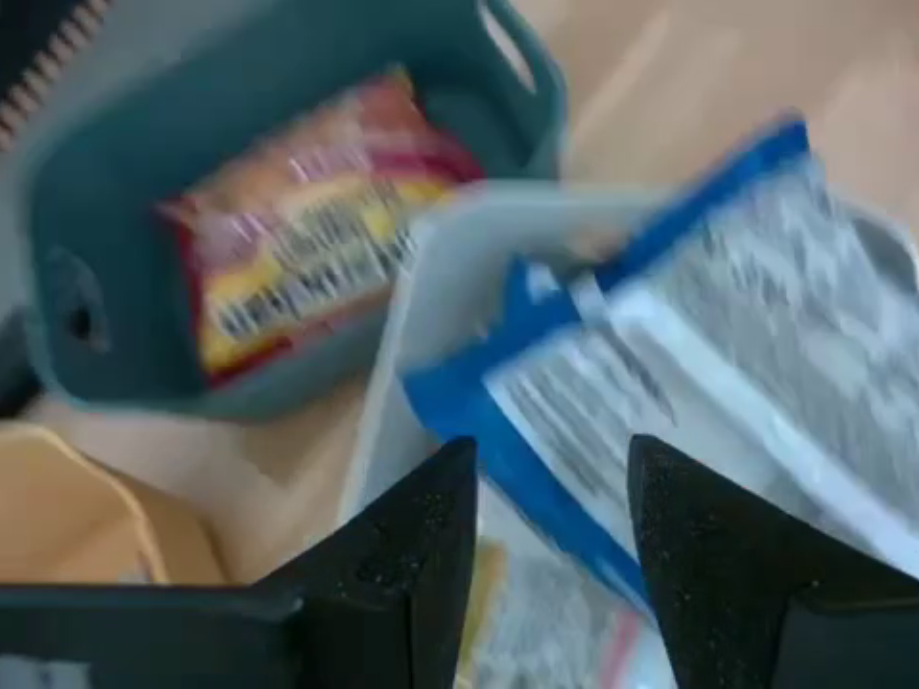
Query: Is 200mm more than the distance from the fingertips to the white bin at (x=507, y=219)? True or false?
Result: True.
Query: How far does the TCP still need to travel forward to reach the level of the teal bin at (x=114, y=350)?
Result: 130mm.
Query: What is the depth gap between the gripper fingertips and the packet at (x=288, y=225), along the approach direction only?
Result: 150mm.
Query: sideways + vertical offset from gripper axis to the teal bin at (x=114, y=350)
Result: Left 159mm / down 27mm.
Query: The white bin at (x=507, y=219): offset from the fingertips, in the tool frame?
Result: Left 6mm / up 28mm / forward 99mm.
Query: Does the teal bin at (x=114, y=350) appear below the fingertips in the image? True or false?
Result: False.
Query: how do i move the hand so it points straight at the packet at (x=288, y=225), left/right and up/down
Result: Left 92mm / up 18mm.
